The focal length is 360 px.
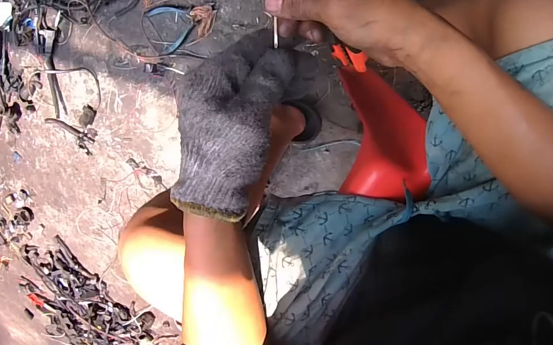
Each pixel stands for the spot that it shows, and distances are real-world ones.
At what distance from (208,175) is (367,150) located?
22.5 cm

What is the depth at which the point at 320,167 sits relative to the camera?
0.822 meters

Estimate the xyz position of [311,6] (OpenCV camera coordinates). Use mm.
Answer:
(19, -103, 203)

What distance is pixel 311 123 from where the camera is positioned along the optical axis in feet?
2.308

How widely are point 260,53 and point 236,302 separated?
0.646 ft

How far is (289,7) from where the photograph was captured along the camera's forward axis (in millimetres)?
219

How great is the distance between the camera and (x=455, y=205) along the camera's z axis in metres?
0.323

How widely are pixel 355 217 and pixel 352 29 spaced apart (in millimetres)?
230

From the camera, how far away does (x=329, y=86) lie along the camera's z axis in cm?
73.3

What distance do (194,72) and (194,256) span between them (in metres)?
0.141

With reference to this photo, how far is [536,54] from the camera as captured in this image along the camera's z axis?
0.226 meters

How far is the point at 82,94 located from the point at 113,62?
0.116m

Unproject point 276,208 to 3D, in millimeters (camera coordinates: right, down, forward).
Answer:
(-1, 41, 402)

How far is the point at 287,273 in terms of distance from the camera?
36.0cm

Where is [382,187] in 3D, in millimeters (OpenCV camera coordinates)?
(117, 17, 379)

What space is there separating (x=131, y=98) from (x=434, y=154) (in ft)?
2.184

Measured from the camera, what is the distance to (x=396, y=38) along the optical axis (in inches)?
7.91

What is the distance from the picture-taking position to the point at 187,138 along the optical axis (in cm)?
24.8
